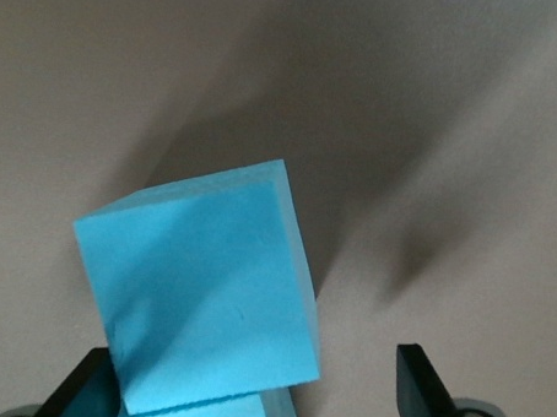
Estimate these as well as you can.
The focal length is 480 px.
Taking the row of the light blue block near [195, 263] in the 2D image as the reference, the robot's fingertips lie below it.
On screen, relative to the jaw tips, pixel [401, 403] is lower.
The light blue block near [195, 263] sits 53 millimeters from the gripper's fingertips.
